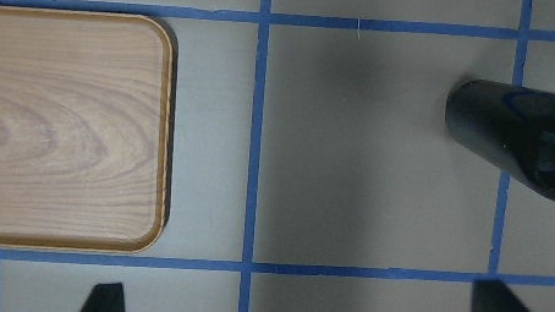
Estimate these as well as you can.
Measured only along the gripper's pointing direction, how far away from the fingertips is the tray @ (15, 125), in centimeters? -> 36.3
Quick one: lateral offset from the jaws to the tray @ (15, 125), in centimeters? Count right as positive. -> -23.0
